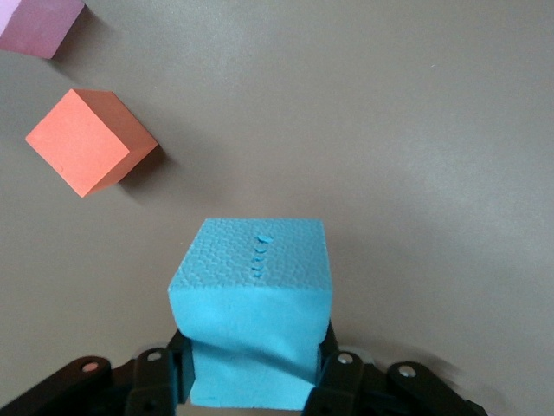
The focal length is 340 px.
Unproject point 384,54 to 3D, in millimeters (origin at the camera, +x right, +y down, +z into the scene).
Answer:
(90, -135, 287)

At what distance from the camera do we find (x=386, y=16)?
27.8 cm

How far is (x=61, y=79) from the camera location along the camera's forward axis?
0.303 m

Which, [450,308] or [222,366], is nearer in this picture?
[222,366]

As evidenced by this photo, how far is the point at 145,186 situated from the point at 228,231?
0.691 feet

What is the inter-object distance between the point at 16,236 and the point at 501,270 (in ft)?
1.661

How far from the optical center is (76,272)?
0.360 meters

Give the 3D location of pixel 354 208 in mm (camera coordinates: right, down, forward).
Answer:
(73, -3, 327)

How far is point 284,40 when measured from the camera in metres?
0.287

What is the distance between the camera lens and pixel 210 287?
115 millimetres

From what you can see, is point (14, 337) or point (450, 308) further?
point (14, 337)

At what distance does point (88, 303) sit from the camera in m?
0.371

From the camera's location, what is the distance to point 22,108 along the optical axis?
1.024 feet

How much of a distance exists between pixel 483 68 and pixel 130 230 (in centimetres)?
36.3

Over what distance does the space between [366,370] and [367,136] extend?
23.4cm

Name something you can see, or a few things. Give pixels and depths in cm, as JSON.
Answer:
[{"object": "cyan block", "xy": [251, 286], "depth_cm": 11.5}]

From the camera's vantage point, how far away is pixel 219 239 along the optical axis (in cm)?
14.5

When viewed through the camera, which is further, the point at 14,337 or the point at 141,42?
the point at 14,337
